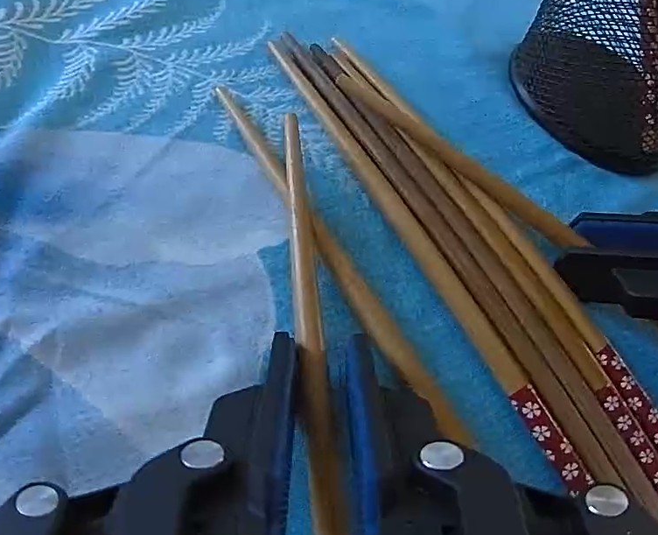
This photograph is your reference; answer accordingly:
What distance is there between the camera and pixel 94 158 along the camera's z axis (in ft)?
0.495

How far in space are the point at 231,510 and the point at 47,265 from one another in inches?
3.70

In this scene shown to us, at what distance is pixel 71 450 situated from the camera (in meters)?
0.110

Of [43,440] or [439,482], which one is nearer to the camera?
[439,482]

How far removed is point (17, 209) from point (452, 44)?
17.6cm

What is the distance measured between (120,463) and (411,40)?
18.3cm

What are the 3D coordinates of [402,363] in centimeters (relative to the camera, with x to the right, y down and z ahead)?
(1.8, 2.4, 13.2)

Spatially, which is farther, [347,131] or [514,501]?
[347,131]

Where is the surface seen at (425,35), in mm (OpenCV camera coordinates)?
(41, -95, 206)

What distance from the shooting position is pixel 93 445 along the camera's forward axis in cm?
11.2

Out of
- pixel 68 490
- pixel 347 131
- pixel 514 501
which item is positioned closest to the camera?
pixel 514 501

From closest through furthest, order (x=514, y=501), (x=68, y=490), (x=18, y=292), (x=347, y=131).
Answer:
(x=514, y=501) → (x=68, y=490) → (x=18, y=292) → (x=347, y=131)

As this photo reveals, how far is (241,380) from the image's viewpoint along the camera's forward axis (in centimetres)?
12.6

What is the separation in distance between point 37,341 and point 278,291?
2.54 inches

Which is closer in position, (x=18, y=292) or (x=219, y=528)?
(x=219, y=528)

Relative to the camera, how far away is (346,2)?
210mm

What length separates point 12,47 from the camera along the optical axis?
0.165 m

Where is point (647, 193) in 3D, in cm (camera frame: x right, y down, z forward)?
(12.3, -2.6, 18.1)

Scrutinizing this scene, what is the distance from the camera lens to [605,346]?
0.139 metres

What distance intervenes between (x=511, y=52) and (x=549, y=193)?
0.074 meters

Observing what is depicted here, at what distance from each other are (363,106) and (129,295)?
9.7 centimetres

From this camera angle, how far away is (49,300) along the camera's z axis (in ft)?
0.417

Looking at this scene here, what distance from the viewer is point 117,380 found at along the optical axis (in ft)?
0.396
